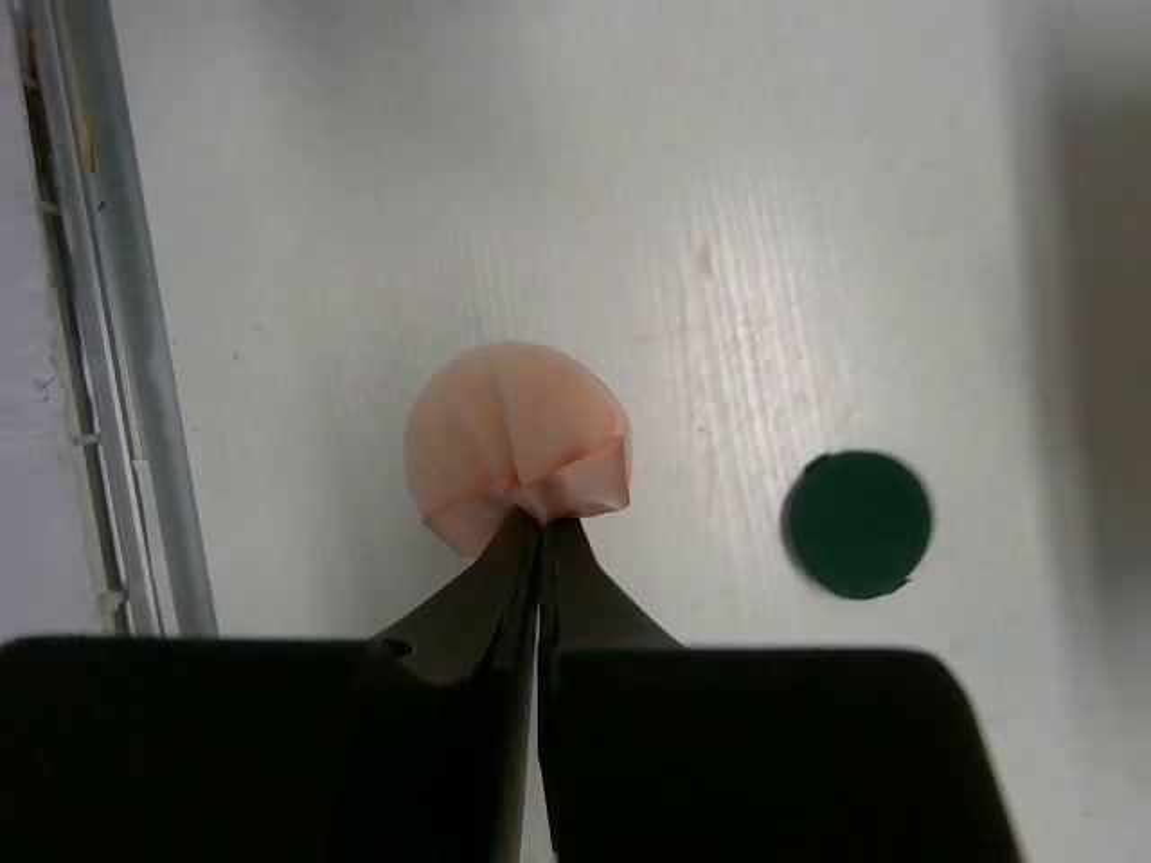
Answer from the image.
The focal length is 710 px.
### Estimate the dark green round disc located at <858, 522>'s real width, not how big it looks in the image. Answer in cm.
5.4 cm.

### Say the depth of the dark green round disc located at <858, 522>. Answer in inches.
9.9 in.

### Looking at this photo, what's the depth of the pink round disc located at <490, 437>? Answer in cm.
14.3 cm.

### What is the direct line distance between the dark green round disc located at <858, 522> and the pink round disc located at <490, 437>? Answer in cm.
16.3 cm.

